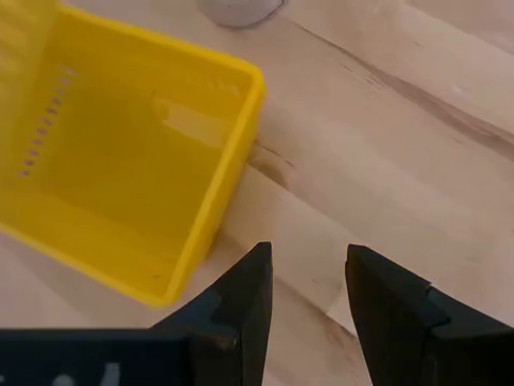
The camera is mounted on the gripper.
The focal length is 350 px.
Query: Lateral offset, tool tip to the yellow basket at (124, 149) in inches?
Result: 4.4in to the left
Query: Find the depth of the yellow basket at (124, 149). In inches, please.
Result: about 8.9in
